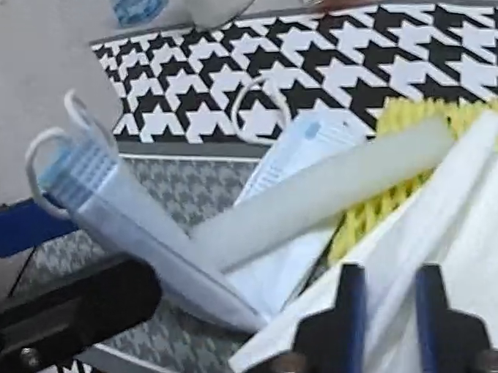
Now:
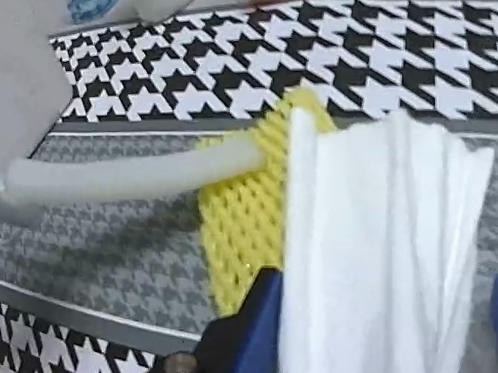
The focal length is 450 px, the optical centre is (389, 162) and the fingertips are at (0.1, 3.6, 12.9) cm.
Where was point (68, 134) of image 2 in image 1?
[121, 155]
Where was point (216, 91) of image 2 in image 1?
[287, 111]
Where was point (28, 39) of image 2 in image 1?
[71, 53]
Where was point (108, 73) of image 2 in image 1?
[162, 85]
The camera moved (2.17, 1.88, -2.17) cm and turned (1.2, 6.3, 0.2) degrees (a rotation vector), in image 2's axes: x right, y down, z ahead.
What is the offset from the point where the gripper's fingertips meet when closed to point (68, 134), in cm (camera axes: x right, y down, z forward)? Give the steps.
In image 1: (121, 155)
Lens distortion: too large to triangulate
Depth ≈ 22.5 cm
Right of the camera ≈ -19.8 cm
Down from the camera ≈ -1.7 cm
From the fingertips = (right, down, depth) - fingertips = (-19.8, -1.7, 22.5) - (0.1, 3.6, 12.9) = (-19.9, -5.3, 9.6) cm
Between the fingers? no
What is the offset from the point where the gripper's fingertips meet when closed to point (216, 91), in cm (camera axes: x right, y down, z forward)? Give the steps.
In image 1: (287, 111)
Lens distortion: too large to triangulate
Depth ≈ 23.7 cm
Right of the camera ≈ -9.7 cm
Down from the camera ≈ -3.9 cm
From the fingertips = (right, down, depth) - fingertips = (-9.7, -3.9, 23.7) - (0.1, 3.6, 12.9) = (-9.8, -7.5, 10.8) cm
Between the fingers? no
